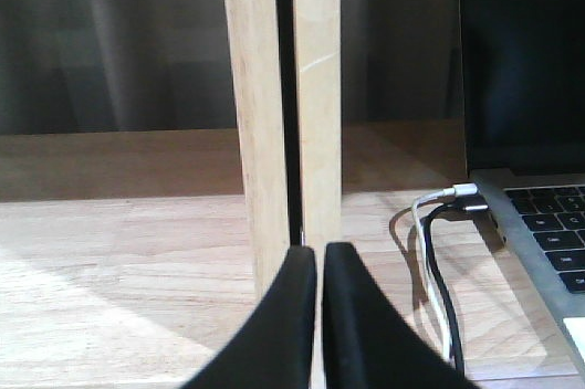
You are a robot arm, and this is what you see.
1. gripper to the laptop at (576, 125): go left or go right?
right
2. What distance separates the laptop at (576, 125) from the camera? Give it in centimetres. Roughly is fine. Just the number.
44
